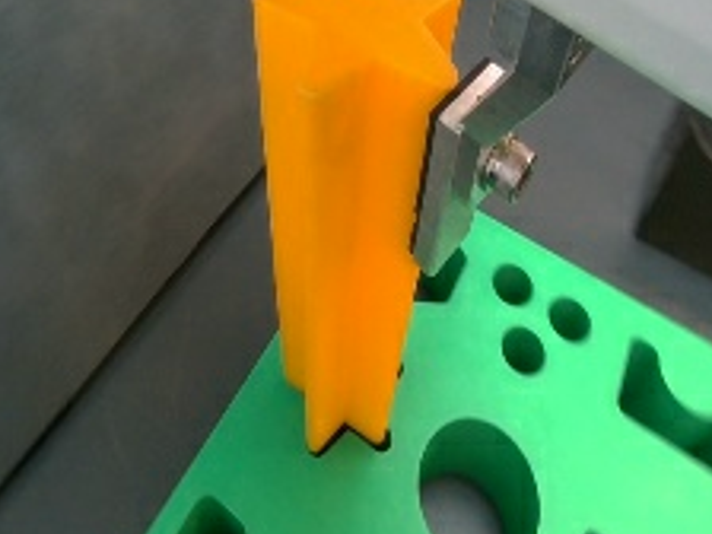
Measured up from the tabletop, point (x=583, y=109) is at 0.0 cm.
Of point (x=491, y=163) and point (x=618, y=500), point (x=491, y=163) is higher.
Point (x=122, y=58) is 8.5 cm above the tabletop.
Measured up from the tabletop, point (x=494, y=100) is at 20.1 cm.
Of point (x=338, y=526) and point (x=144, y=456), point (x=338, y=526) is higher.
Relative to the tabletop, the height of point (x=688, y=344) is 5.0 cm.
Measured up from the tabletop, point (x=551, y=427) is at 5.0 cm.
